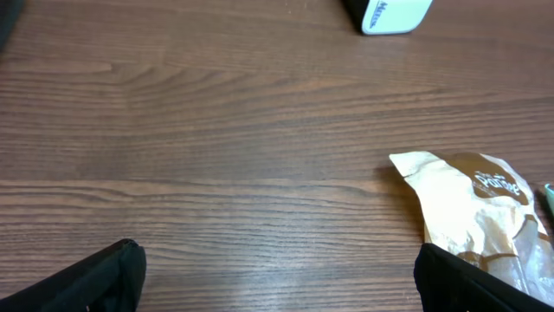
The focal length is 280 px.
[INFO] sideways alignment to the brown packet located at (483, 225): Right: 6 inches.
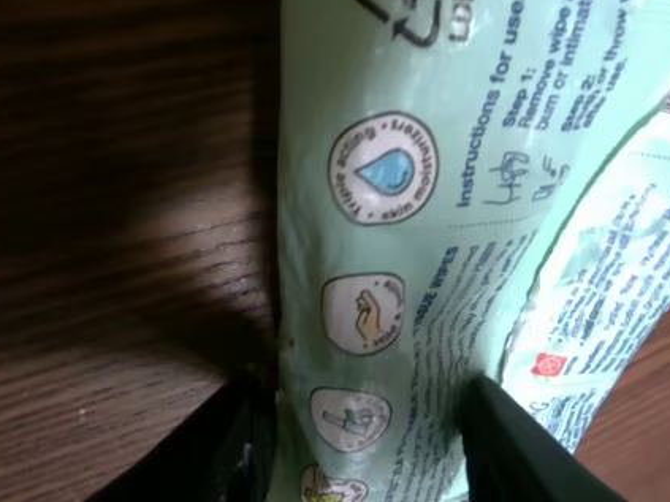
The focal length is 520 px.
[INFO] sideways alignment to the teal packet located at (550, 83): Right: 1 inch.
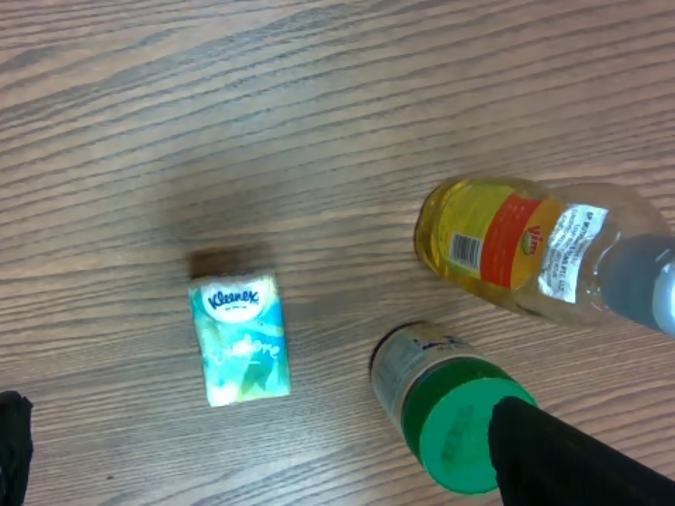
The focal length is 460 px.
[INFO] sideways alignment to the green-lidded jar located at (439, 387): Right: 3 inches.
